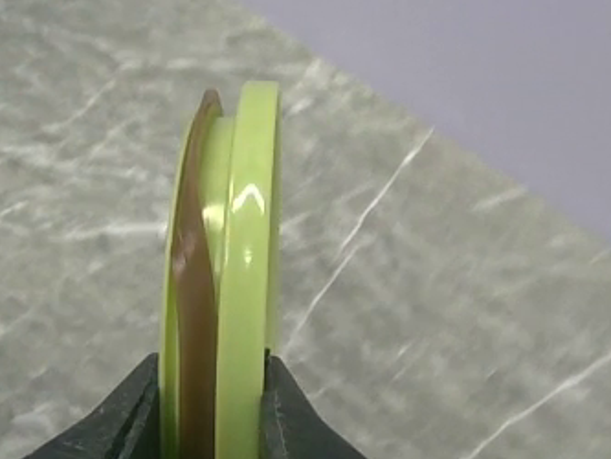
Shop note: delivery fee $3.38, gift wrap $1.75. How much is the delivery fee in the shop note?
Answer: The delivery fee is $3.38.
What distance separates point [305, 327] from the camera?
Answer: 458 millimeters
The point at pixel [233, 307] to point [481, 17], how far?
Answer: 509 millimeters
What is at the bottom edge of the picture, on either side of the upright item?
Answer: Those are the dark fingers of a gripper.
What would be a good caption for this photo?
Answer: A gripper holds a glossy lime-green and brown object above a grey marbled surface.
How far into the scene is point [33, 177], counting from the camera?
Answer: 485 millimeters
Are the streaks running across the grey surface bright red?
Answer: No, they're whitish.
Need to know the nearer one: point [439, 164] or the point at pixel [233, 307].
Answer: the point at pixel [233, 307]
